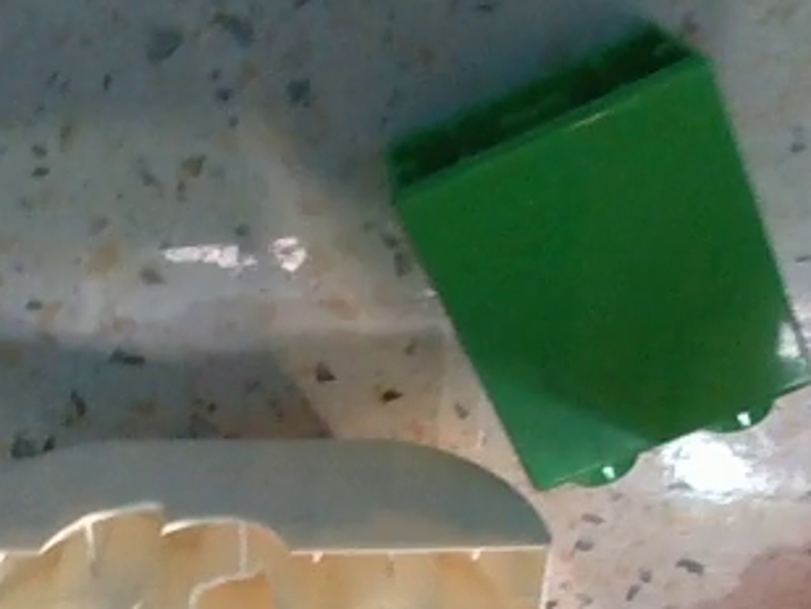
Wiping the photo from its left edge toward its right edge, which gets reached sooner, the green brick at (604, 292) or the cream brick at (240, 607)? the cream brick
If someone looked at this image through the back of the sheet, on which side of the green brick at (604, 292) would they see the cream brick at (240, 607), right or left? right
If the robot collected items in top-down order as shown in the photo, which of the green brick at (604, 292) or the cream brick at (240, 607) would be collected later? the cream brick
